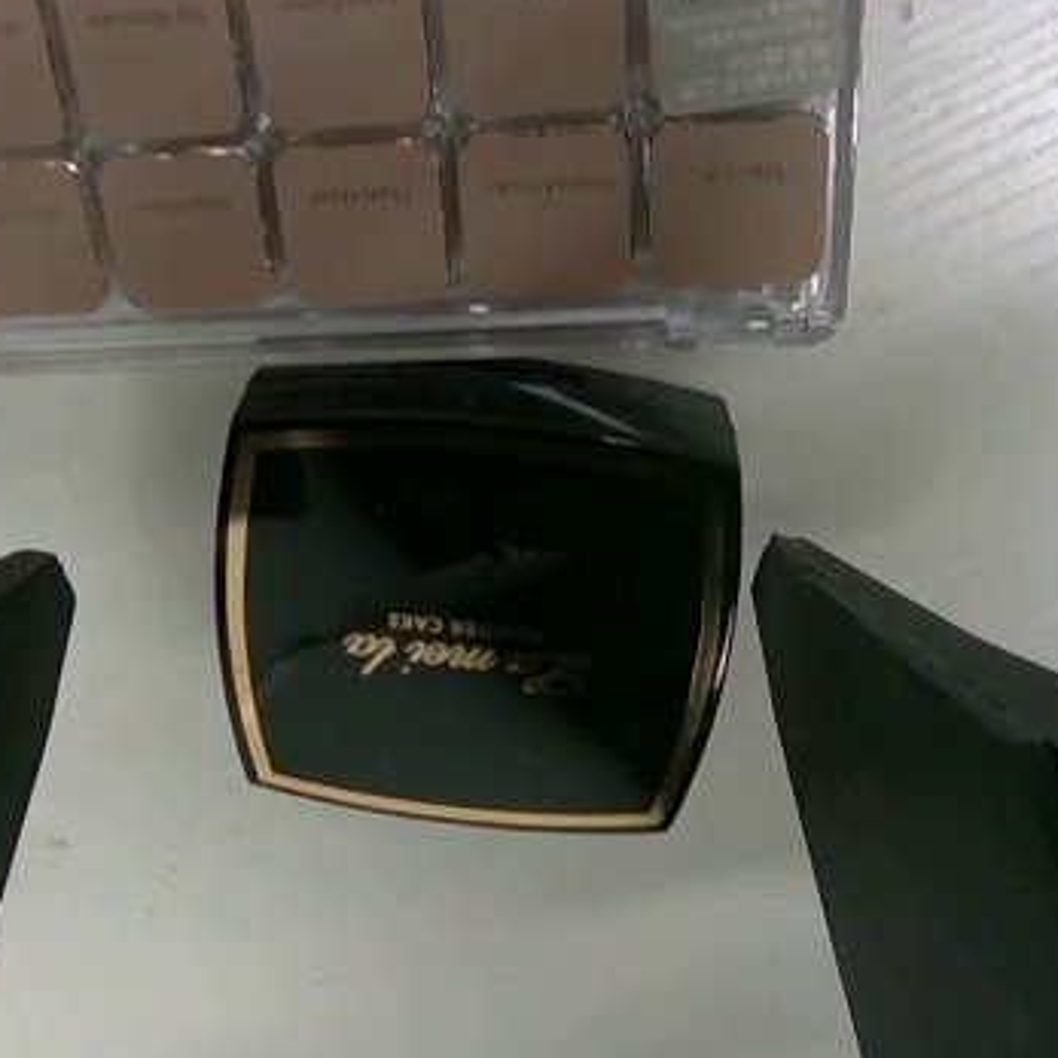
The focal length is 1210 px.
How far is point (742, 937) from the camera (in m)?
0.202
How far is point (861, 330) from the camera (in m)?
0.149
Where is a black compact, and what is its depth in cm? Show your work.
Position in the image: (477, 559)
Edge pixels: (219, 574), (733, 608)
Apparent size = sqrt((733 - 219)^2 + (608 - 574)^2) = 515 px
Actual size: about 6.4 cm
Depth = focal length * actual size / apparent size = 1210 * 6.4 / 515 = 15.0 cm
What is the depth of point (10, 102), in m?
0.136
